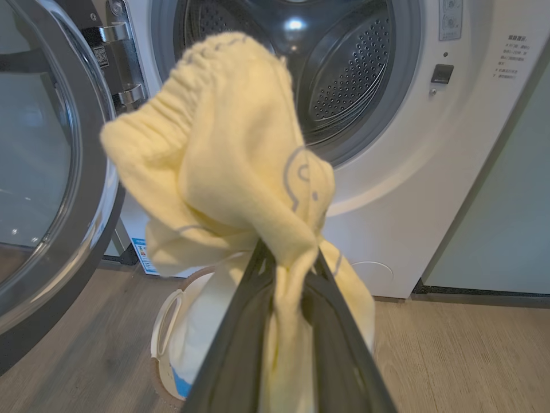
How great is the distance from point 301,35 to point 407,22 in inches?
4.88

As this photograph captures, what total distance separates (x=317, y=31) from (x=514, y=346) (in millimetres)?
715

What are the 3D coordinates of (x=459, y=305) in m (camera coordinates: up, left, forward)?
(-0.231, -0.430, 0.633)

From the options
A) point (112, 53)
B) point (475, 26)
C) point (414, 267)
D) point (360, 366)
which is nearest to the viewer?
point (360, 366)

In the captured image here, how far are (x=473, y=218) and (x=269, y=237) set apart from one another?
498 millimetres

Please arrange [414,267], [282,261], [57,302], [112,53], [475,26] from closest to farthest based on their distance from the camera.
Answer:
[282,261] < [57,302] < [475,26] < [112,53] < [414,267]

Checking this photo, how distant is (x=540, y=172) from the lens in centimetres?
38.5

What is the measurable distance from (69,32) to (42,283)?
20.1cm

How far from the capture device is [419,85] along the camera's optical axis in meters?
0.35

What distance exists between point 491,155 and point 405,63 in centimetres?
18.4

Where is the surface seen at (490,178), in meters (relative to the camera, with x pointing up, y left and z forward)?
(0.042, -0.323, 0.401)

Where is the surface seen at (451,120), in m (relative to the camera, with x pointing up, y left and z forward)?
(0.115, -0.236, 0.361)

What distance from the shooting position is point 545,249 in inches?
18.77

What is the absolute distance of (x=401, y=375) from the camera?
517 mm

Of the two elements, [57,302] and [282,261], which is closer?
[282,261]

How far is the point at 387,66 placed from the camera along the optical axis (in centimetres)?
34.2

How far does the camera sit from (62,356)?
0.55 metres

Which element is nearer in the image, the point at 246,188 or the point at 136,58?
the point at 246,188

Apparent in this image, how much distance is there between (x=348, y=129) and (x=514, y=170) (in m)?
0.25

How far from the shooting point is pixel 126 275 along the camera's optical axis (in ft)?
2.28

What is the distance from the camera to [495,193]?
0.41 metres

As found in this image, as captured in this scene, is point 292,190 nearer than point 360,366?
No

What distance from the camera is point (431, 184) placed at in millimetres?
418
